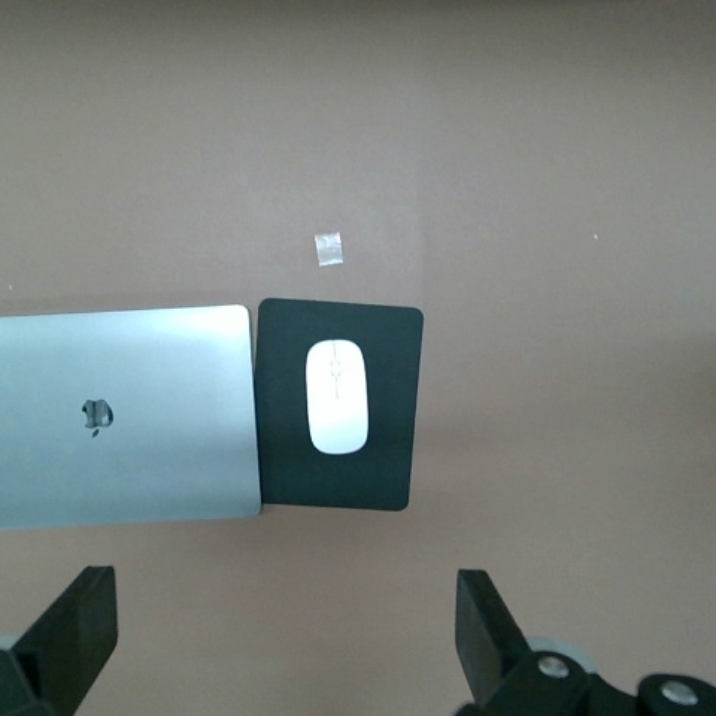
[request] Side offset from my fingertips to the mouse near x=337, y=403?
[reply] right 0.9 inches
